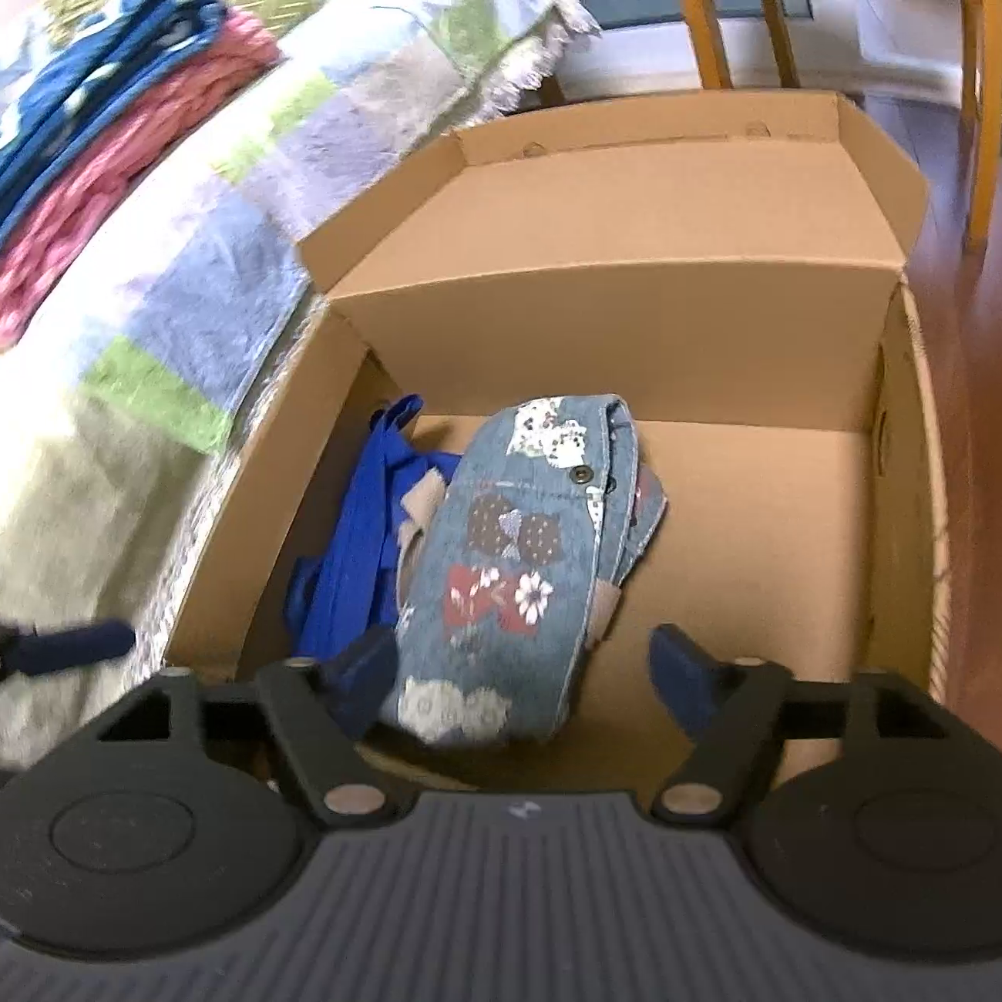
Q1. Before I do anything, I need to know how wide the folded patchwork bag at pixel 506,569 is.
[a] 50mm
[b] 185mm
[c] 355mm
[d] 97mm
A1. d

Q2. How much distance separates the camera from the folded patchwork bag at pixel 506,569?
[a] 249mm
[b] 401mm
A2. a

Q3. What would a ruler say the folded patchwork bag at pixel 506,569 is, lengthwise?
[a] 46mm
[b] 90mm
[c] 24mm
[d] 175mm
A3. d

